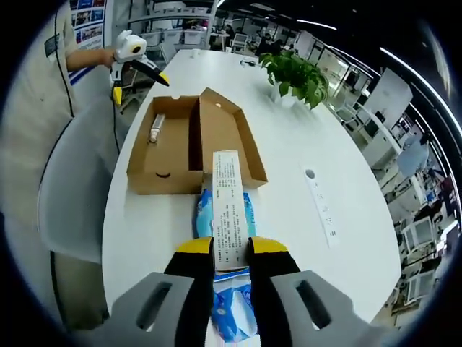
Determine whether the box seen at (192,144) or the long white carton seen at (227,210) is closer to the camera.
The long white carton
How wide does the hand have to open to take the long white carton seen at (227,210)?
2.6 centimetres
